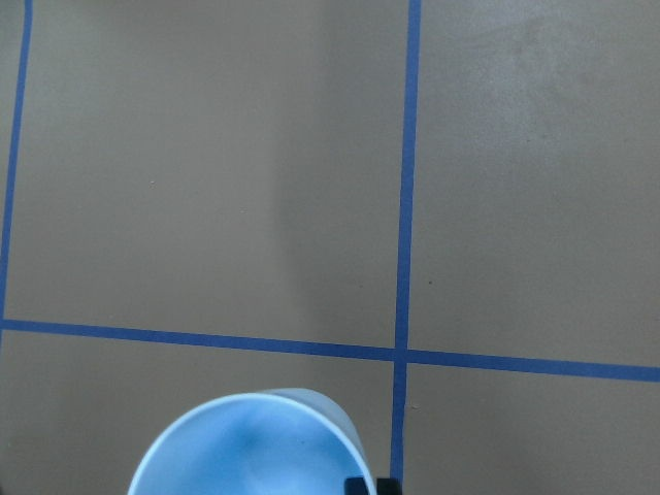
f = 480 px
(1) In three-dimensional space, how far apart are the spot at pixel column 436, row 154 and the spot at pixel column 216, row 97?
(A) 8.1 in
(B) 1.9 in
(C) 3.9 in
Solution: (A) 8.1 in
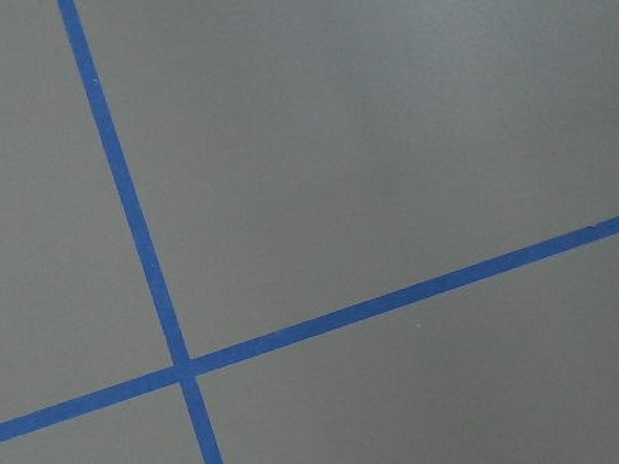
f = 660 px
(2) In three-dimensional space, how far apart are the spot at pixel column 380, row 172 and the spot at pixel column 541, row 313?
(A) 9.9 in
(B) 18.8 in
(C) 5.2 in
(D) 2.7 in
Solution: (C) 5.2 in
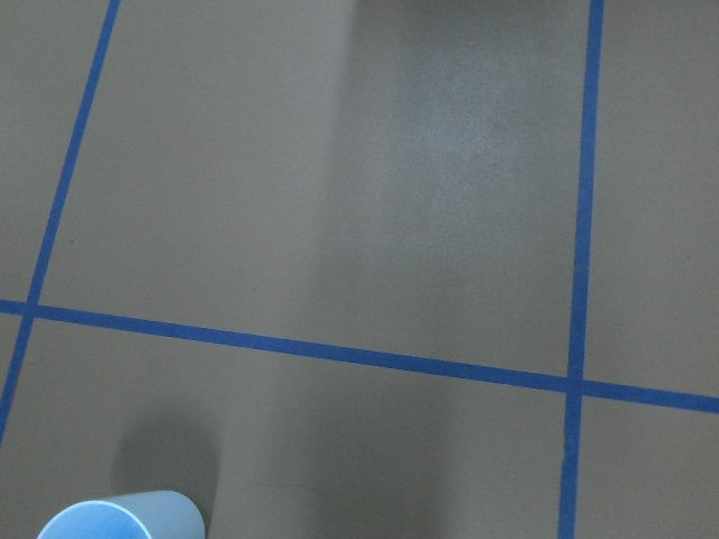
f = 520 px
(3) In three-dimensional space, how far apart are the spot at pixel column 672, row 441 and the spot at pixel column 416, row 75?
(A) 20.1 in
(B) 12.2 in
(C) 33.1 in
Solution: (B) 12.2 in
